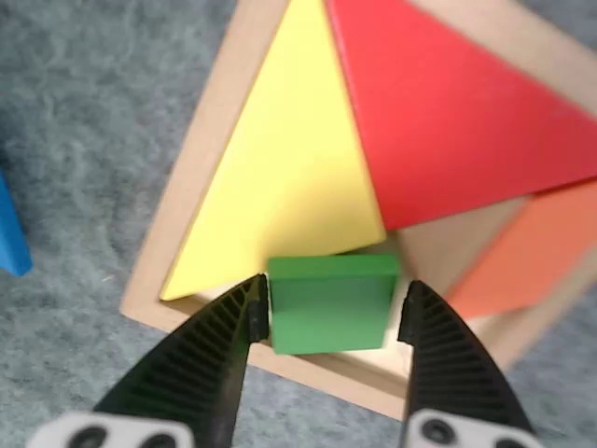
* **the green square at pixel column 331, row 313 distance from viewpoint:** 13.0cm
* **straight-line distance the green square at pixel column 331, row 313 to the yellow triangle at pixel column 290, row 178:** 4.4cm
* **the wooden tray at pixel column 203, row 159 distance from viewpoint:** 11.4cm
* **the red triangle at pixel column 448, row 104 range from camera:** 11.0cm
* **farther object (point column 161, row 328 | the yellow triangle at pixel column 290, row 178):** Point column 161, row 328
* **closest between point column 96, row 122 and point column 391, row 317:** Point column 96, row 122
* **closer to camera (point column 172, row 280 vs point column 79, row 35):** Point column 79, row 35
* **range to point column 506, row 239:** 12.7cm
